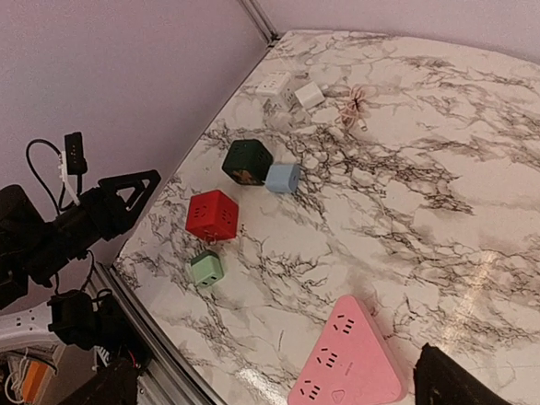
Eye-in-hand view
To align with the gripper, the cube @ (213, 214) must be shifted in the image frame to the right.
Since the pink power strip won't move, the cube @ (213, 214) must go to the right in the image to meet it.
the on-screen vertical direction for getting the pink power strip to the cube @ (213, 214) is up
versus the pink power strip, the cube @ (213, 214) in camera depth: farther
